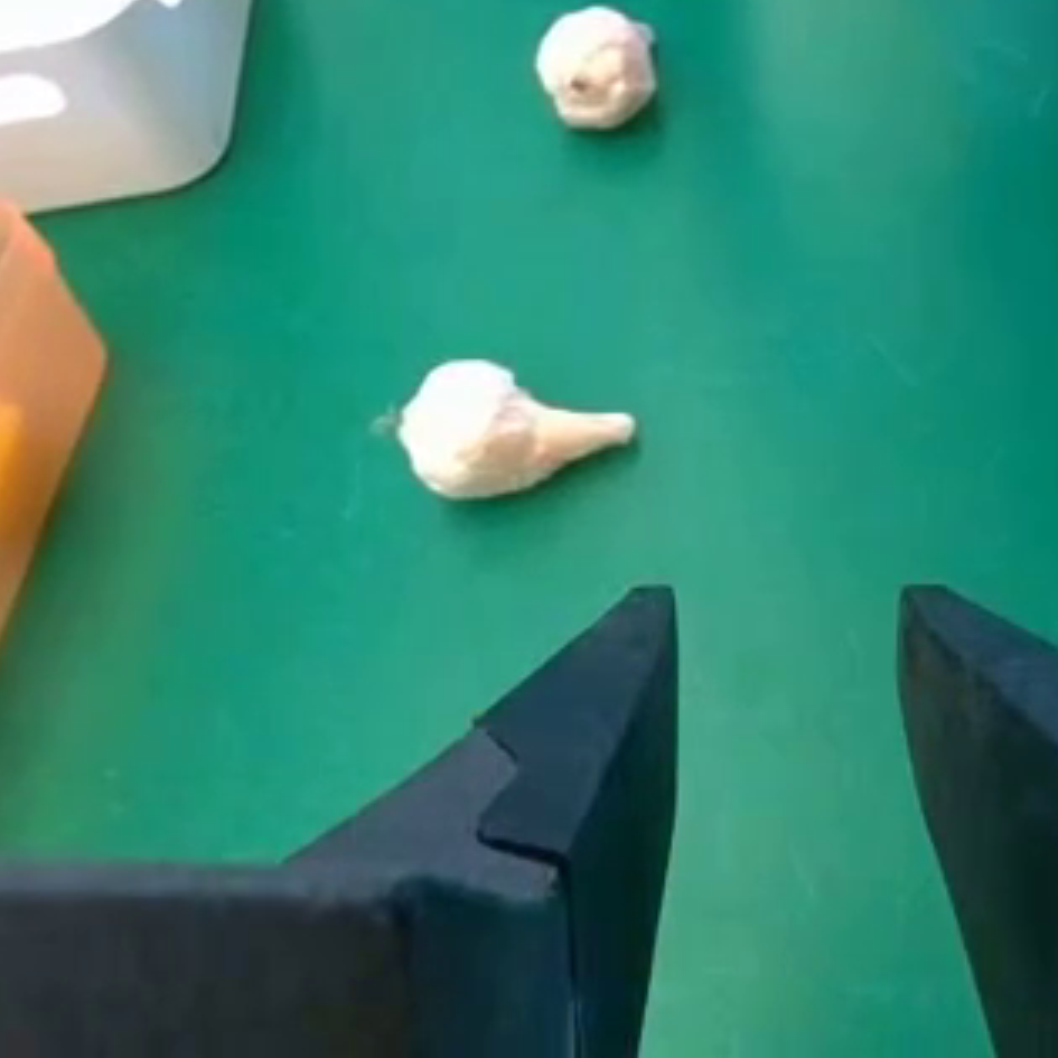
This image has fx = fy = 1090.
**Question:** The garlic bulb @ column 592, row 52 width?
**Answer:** Approx. 4.4 centimetres.

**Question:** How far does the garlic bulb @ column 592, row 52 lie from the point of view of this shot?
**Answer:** Approx. 40.6 centimetres.

